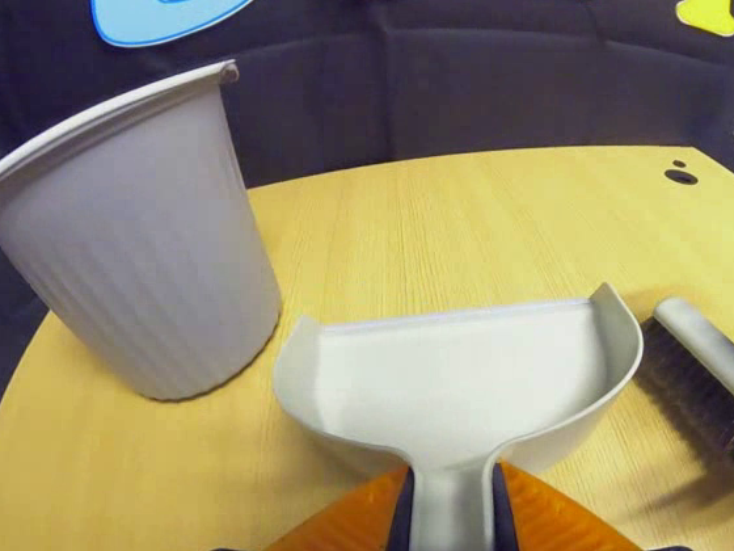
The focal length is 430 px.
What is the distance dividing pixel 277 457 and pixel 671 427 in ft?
0.85

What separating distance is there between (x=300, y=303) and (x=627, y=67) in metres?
0.63

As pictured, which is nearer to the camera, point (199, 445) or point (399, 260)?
point (199, 445)

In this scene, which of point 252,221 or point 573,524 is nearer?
point 573,524

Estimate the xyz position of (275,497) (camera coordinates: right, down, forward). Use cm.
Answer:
(-6.3, 15.1, 22.2)

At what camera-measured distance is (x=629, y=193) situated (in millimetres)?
461

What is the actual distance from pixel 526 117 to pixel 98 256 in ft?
2.00

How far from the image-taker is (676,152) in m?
0.57

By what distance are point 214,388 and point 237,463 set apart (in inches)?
3.21

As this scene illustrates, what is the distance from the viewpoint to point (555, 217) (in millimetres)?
436

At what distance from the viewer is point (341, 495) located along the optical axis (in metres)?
0.21

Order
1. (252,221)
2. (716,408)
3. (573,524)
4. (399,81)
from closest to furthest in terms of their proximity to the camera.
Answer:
1. (573,524)
2. (716,408)
3. (252,221)
4. (399,81)

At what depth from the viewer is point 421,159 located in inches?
25.56

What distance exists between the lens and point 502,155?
61.8cm

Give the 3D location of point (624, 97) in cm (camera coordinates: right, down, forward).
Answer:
(39.7, -35.2, 53.8)

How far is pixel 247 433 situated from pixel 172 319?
0.10 meters

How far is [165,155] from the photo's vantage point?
219 millimetres

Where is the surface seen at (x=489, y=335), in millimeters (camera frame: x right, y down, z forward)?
(72, 40, 238)

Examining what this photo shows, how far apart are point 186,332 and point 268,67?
47.7cm

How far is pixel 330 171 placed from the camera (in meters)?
0.67

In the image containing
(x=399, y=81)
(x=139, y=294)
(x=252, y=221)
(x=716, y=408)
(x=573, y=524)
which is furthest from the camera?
(x=399, y=81)

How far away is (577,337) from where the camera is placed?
8.68 inches

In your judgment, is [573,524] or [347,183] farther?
[347,183]
